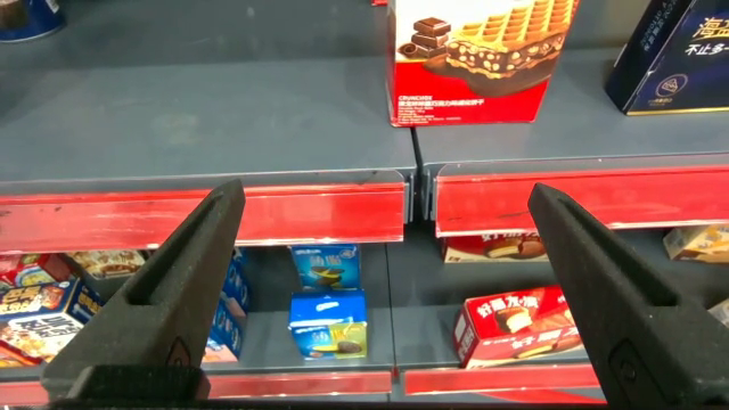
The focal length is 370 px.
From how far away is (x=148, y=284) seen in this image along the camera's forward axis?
81mm

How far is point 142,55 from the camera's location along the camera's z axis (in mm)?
302

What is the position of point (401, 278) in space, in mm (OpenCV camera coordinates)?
(62, 118, 587)

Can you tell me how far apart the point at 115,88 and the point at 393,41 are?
0.699ft

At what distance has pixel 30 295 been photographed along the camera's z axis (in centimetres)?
43.6

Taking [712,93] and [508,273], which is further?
[508,273]

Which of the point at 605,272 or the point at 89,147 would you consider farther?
the point at 89,147

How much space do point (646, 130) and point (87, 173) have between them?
1.119 ft

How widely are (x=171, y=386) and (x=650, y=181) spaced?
0.252 metres

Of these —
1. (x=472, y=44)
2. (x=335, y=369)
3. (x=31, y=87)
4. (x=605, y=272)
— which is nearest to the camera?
(x=605, y=272)

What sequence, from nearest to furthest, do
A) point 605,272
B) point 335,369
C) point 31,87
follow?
point 605,272 < point 31,87 < point 335,369

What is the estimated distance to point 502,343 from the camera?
1.461 feet

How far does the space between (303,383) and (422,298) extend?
0.208m

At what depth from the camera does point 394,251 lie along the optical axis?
2.027 feet

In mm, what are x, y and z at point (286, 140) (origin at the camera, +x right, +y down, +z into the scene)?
(-48, -40, 234)

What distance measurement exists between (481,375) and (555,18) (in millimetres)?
467

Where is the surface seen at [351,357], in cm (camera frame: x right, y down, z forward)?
(-1.5, 21.1, 51.0)

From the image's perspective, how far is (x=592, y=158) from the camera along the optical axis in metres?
0.215

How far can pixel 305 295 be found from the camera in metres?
0.454

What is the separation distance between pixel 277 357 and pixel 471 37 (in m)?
0.470

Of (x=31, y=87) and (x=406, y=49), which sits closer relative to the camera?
(x=406, y=49)

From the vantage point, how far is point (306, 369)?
0.504 m

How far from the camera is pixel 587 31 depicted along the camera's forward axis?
30.5 centimetres
